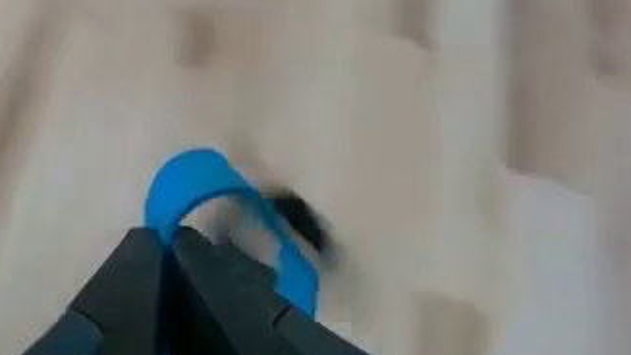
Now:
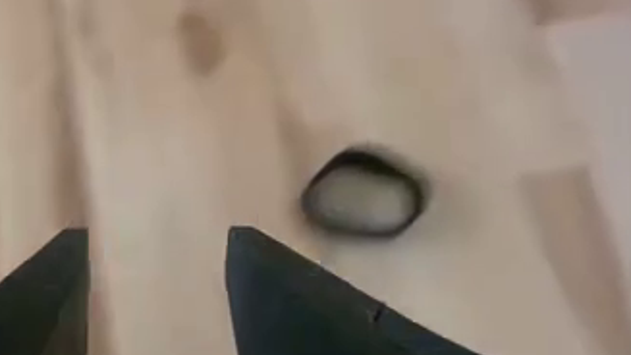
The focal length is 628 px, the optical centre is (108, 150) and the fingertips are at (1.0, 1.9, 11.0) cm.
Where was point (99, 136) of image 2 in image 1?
[62, 75]
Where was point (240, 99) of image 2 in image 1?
[208, 102]
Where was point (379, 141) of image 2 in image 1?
[314, 198]
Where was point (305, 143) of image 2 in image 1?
[248, 168]
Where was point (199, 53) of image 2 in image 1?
[194, 45]
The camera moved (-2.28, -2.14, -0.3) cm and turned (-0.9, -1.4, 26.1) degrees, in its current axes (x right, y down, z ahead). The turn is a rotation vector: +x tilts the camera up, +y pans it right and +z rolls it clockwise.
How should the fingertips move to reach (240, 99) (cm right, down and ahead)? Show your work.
Same point in image 1: (208, 102)
Lens distortion: small
With the camera's turn undone = (208, 102) rotated by (0.9, 1.4, -26.1) degrees = (190, 49)
Shift in x = 190 - 240 = -50 px
Pixels from centre = 190 - 108 = 82 px
Depth = (focal length * move right - pixels from centre * move ahead) / shift = (628 * (-2.28) - 82 * (-0.3)) / (-50) = (-1431.84 - (-24.6)) / (-50) = -1407.24 / (-50) = 28.1 cm
Right of the camera = (x - centre x) * depth / focal length = (240 - 108) * 28.1 / 628 = 5.9 cm
Down from the camera = (y - centre y) * depth / focal length = (99 - 150) * 28.1 / 628 = -2.3 cm
Offset = (right, down, depth) - fingertips = (5.9, -2.3, 28.1) - (1.0, 1.9, 11.0) = (4.9, -4.2, 17.1) cm
Between the fingers? no
